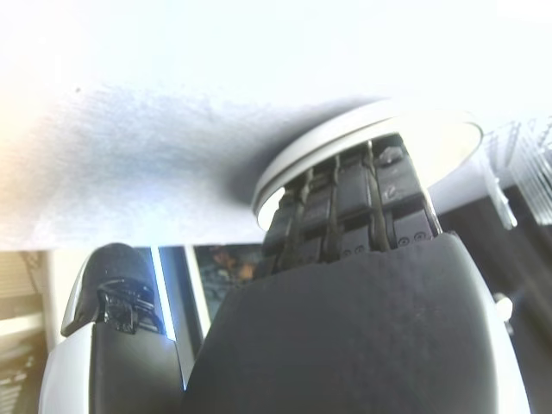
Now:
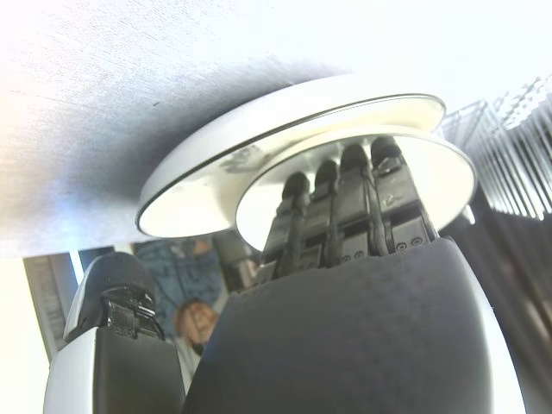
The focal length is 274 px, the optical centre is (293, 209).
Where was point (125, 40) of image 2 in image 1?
[271, 109]
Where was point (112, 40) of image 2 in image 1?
[265, 109]
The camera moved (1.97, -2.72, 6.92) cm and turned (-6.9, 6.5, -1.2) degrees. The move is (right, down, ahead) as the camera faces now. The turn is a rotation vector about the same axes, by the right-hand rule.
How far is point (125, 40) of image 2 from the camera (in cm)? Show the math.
In image 1: (271, 109)
Lens distortion: too large to triangulate
Depth ≈ 7.5 cm
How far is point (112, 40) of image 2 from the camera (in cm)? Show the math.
In image 1: (265, 109)
Lens distortion: too large to triangulate
Depth ≈ 7.3 cm
